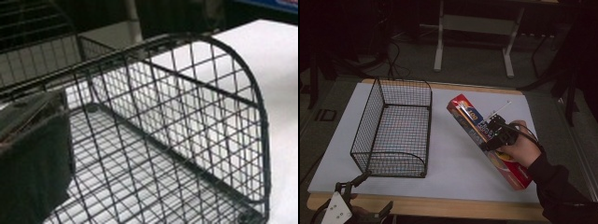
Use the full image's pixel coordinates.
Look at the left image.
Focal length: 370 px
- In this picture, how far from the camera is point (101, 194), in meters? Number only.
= 0.347
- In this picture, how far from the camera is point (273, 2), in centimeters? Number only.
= 34.9
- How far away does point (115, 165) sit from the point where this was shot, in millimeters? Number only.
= 382
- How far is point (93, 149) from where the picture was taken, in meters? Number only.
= 0.421
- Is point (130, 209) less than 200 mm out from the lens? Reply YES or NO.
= NO
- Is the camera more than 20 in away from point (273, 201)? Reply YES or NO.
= NO
